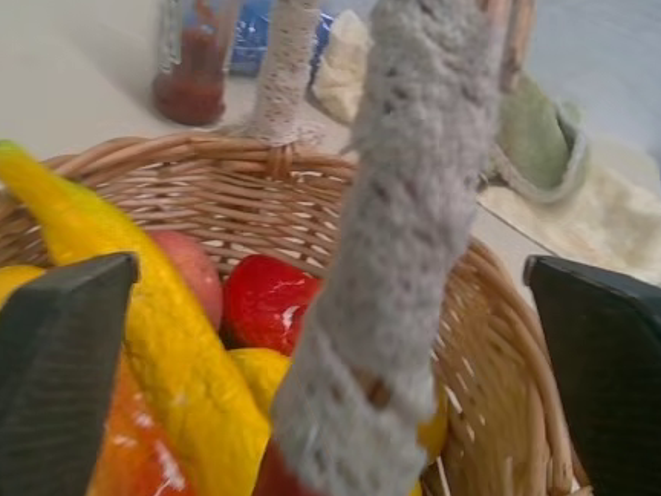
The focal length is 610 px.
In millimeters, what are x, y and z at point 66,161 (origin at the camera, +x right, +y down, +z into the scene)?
(-99, -33, 219)

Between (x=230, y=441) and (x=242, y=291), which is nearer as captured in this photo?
(x=230, y=441)

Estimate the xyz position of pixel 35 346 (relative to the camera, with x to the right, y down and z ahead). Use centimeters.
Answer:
(-3.2, 1.1, 6.3)

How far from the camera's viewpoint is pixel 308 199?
26.9cm

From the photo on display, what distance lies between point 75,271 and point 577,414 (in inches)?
2.85

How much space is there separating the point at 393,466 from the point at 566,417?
0.03 metres

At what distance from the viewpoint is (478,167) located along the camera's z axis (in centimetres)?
8.1

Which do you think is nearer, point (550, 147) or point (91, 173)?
point (91, 173)

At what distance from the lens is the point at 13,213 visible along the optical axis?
203mm

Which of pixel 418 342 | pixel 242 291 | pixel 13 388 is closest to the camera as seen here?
pixel 13 388

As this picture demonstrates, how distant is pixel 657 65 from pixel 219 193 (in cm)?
57.6

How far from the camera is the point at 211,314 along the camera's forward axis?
0.23m

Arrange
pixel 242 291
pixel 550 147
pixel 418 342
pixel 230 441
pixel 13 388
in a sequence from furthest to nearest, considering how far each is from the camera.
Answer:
pixel 550 147, pixel 242 291, pixel 230 441, pixel 418 342, pixel 13 388

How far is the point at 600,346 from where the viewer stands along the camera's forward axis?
80 mm

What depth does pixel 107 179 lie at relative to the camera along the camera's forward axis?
23.4 cm

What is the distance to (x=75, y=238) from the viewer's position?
189 mm

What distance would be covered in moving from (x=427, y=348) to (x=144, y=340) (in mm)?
128

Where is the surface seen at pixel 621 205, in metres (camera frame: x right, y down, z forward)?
(0.246, -0.036, 0.528)

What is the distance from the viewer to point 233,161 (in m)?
0.26

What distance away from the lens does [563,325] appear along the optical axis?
0.09 meters

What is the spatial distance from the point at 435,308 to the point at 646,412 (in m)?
0.03

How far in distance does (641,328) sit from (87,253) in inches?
6.38

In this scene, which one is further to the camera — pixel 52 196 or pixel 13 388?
pixel 52 196
